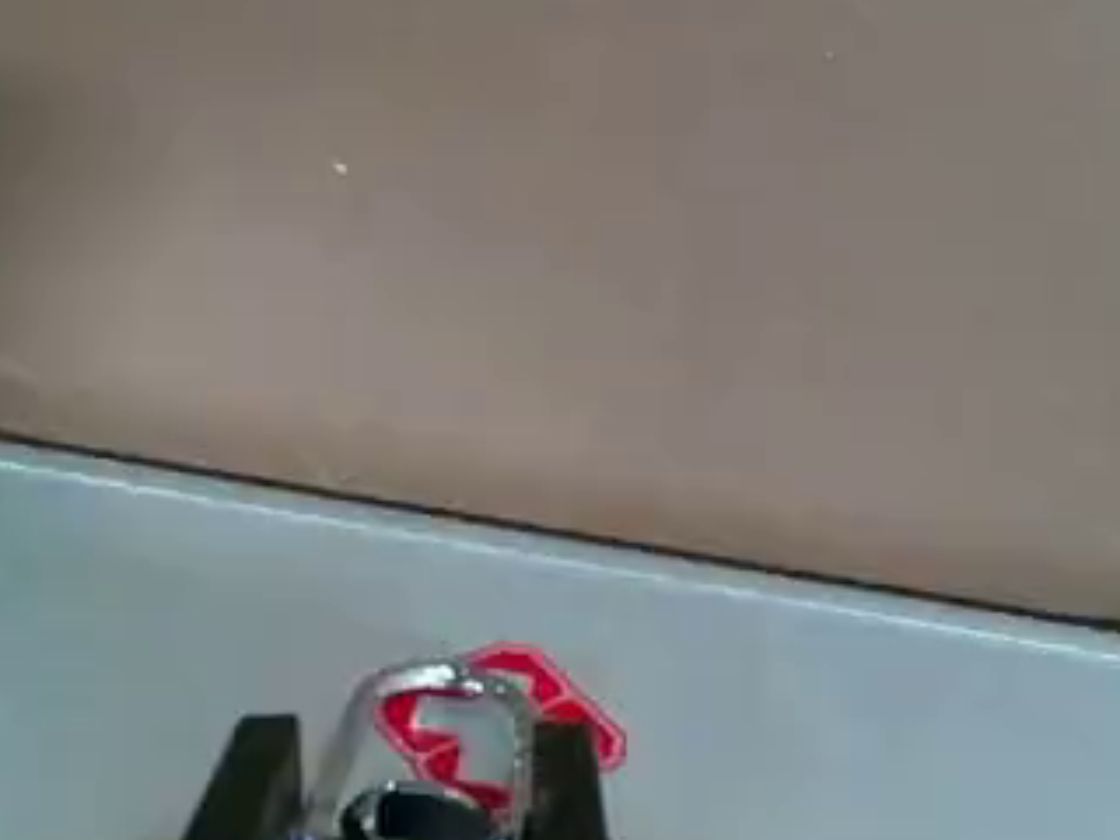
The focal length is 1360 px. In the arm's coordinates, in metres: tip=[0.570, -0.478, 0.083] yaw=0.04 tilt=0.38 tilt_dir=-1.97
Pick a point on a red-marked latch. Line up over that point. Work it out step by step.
Red-marked latch: pixel (411, 719)
Where the gripper would land: (420, 792)
Gap right in the image ≈ -0.009 m
Gap up in the image ≈ -0.016 m, ignoring height (the point only appears above the landing spot because of the viewpoint)
Image right, in the arm's axes = (cos(yaw), sin(yaw)) = (cos(0.04), sin(0.04)) = (0.999, 0.040)
Image up, in the arm's axes = (-sin(yaw), cos(yaw)) = (-0.040, 0.999)
Move = gap right × image right + gap up × image up = -0.009 × (0.999, 0.040) + (-0.016) × (-0.040, 0.999) = (-0.008, -0.016) m
Goal = tip + move = (0.570, -0.478) + (-0.008, -0.016) = (0.562, -0.494) m
Distance to move = √((-0.008)² + (-0.016)²) = 0.018 m
Lined up before moving (within 0.02 m)? 0.018 < 0.02, so yes
